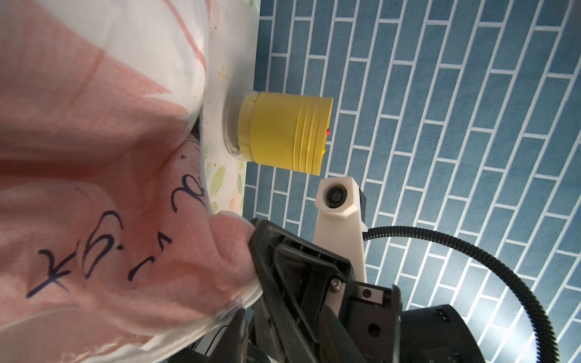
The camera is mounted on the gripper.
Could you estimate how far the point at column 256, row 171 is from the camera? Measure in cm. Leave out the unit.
48.3
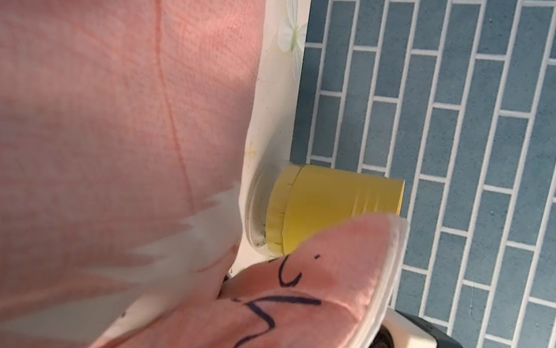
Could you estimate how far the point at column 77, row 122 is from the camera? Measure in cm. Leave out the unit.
8.2
